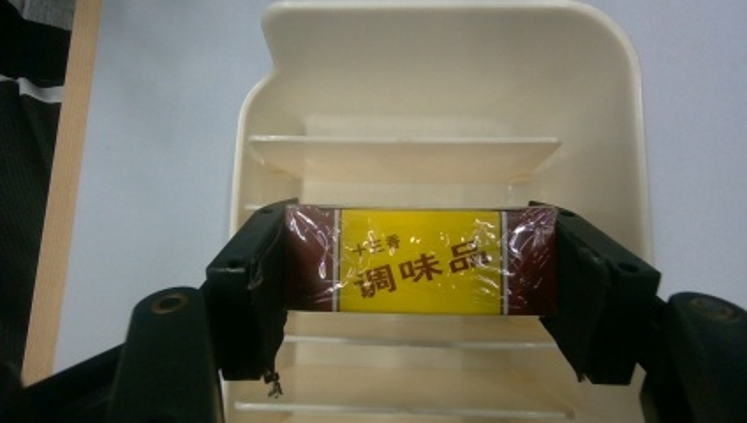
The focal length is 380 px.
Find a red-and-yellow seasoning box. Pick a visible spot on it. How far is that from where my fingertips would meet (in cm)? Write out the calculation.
Where the fingertips would meet: pixel (403, 233), depth ≈ 11.2 cm
Red-and-yellow seasoning box: pixel (383, 259), depth ≈ 7.3 cm
Forward = object depth - fingertip depth = 7.3 - 11.2 = -3.9 cm
Right of the fingertips ≈ -0.7 cm
Down from the fingertips ≈ 0.3 cm
Straight-line distance = √(forward² + right² + down²) = √((-3.9)² + (-0.7)² + 0.3²) = 4.0 cm
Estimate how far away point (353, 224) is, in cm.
7.4
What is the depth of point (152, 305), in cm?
6.2
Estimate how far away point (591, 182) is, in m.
0.136
